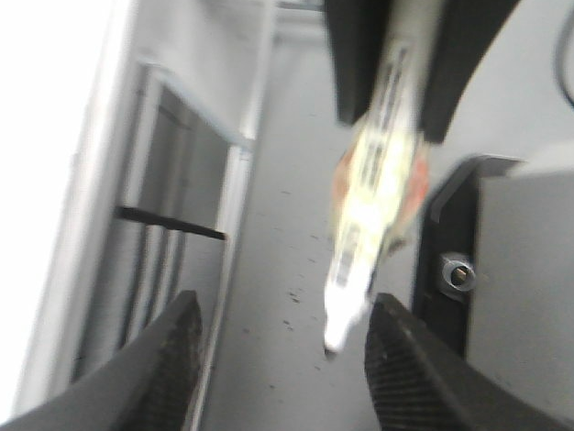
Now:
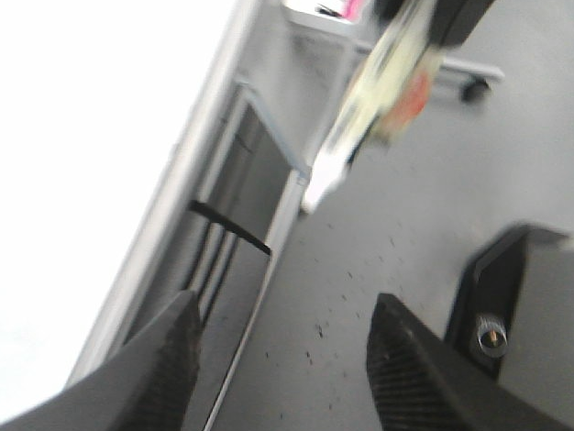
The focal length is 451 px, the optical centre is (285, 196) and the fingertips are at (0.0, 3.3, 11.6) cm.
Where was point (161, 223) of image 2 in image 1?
[77, 250]
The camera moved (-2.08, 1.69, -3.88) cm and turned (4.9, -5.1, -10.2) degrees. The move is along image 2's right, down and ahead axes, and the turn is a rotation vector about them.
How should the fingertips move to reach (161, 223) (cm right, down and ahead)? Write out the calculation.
Match in image 1: (77, 250)
Lens distortion: small
Corrected for the turn = (77, 250) rotated by (-4.9, 5.1, 10.2) degrees = (113, 253)
Shift in x = 113 - 161 = -48 px
Pixels from centre = 113 - 285 = -172 px
Depth = (focal length * move right - pixels from centre * move ahead) / shift = (451 * (-2.08) - (-172) * (-3.88)) / (-48) = (-938.08 - 667.36) / (-48) = -1605.44 / (-48) = 33.4 cm
Right of the camera = (x - centre x) * depth / focal length = (161 - 285) * 33.4 / 451 = -9.2 cm
Down from the camera = (y - centre y) * depth / focal length = (223 - 196) * 33.4 / 451 = 2.0 cm
Offset = (right, down, depth) - fingertips = (-9.2, 2.0, 33.4) - (0.0, 3.3, 11.6) = (-9.2, -1.3, 21.8) cm
Is that point where the fingertips would close? no
